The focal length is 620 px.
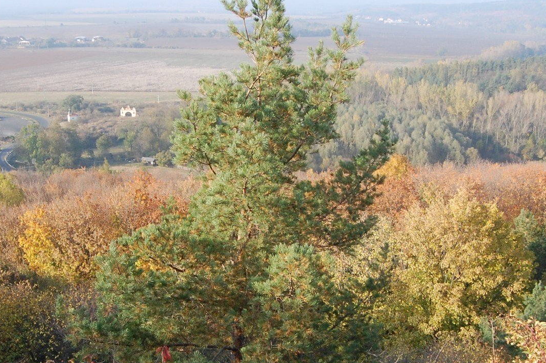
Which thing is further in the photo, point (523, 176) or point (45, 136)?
point (45, 136)

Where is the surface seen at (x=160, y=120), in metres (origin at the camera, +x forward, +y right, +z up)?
(75.56, -13.72, 7.32)

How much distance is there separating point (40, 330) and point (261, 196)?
28.1 feet

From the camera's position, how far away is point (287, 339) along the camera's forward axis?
8.40 meters

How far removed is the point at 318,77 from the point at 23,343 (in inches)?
386

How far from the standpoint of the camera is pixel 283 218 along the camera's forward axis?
31.5ft

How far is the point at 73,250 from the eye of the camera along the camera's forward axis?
24.1 meters

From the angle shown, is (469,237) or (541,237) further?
(541,237)

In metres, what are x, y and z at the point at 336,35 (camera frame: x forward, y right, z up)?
(10.15, 1.00, 2.31)

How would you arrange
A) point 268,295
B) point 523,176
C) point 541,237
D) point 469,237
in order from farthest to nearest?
point 523,176, point 541,237, point 469,237, point 268,295

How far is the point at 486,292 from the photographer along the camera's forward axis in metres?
22.3

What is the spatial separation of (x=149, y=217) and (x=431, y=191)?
48.7 ft

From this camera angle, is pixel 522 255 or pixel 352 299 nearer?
pixel 352 299

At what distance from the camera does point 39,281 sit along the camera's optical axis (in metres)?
23.0

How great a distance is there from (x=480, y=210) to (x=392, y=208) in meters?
12.4

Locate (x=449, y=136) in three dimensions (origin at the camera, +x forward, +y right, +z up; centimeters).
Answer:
(7945, 2211, 550)

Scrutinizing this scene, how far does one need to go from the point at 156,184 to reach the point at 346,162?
29510mm

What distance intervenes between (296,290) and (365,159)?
3179 mm

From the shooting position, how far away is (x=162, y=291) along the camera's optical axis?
879cm

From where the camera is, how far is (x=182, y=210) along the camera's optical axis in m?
12.3

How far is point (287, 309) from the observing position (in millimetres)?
8357

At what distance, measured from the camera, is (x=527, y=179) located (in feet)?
142

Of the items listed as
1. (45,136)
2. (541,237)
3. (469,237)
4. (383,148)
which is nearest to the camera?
(383,148)
